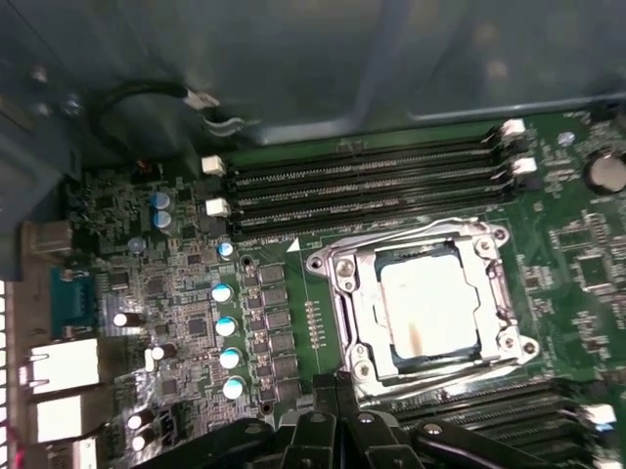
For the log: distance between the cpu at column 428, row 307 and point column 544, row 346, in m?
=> 0.063
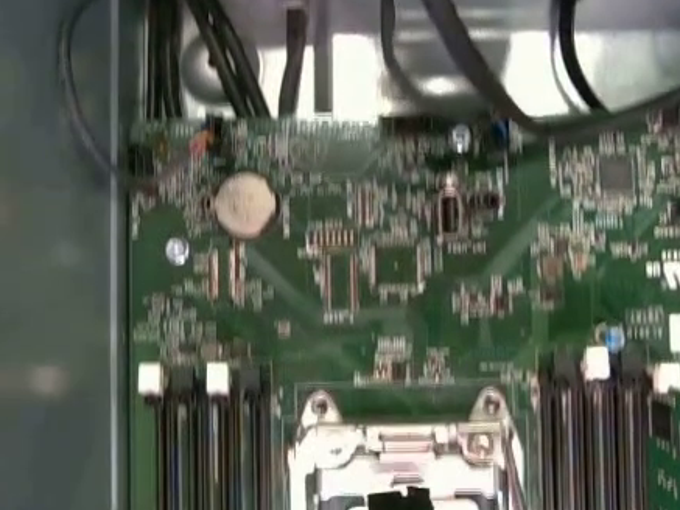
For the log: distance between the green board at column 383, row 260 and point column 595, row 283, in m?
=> 0.070
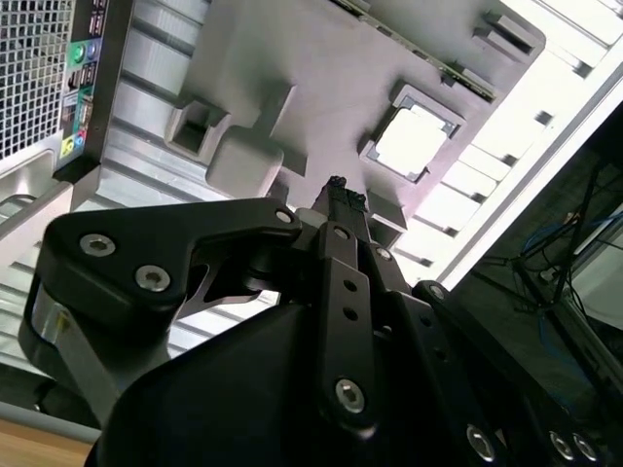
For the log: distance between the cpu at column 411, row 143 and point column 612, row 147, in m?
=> 1.193
